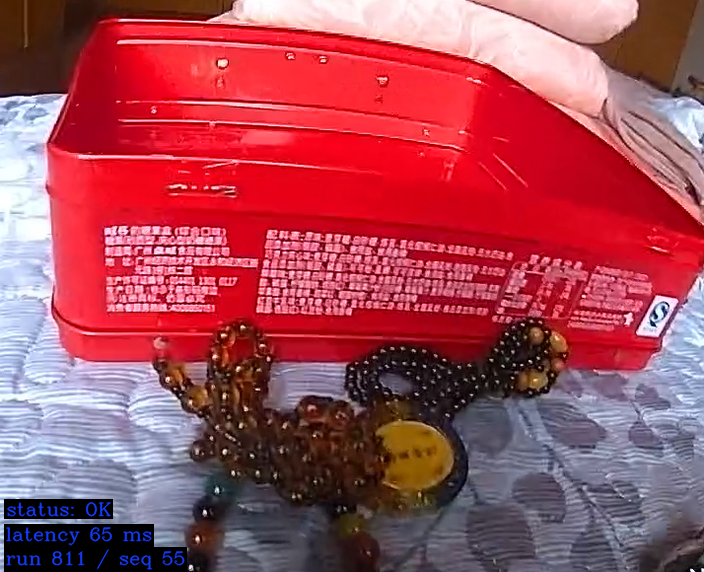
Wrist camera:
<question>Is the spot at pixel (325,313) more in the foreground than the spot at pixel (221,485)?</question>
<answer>No.</answer>
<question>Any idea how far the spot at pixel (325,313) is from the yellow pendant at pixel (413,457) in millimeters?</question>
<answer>52 mm.</answer>
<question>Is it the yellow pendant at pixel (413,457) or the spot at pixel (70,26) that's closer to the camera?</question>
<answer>The yellow pendant at pixel (413,457).</answer>
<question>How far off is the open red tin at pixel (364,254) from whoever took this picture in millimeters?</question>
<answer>177 mm.</answer>
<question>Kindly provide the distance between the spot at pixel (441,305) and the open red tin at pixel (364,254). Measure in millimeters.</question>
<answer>35 mm.</answer>
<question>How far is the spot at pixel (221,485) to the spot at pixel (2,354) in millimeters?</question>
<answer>88 mm.</answer>
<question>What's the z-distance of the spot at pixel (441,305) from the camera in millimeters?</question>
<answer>196 mm.</answer>
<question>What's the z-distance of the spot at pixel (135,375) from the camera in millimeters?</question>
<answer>174 mm.</answer>
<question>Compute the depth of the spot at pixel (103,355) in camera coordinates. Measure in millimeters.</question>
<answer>174 mm.</answer>
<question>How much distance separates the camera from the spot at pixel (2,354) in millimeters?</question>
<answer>169 mm.</answer>
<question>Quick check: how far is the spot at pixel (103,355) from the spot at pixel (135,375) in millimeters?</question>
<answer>12 mm.</answer>
